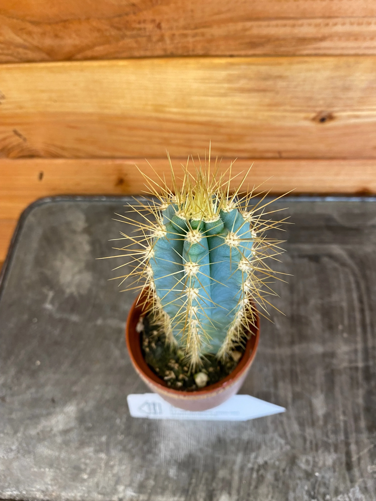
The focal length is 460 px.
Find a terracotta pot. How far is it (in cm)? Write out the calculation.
Position in the image: (200, 394)
Opposite edges: (129, 354), (240, 385)
Size in pixels = √((240 - 129)² + (385 - 354)²) = 115 px
Real size ≈ 5.3 cm
Distance from the camera = focal length · real size / size in pixels = 460 · 5.3 / 115 = 21.2 cm
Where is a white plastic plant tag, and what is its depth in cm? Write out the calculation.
Position in the image: (214, 414)
Opposite edges: (128, 407), (285, 410)
Size in pixels = √((285 - 128)² + (410 - 407)²) = 157 px
Real size ≈ 8.0 cm
Distance from the camera = focal length · real size / size in pixels = 460 · 8.0 / 157 = 23.4 cm
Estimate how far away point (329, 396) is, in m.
0.24
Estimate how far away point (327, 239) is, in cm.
29.6
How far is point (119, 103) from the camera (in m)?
0.28
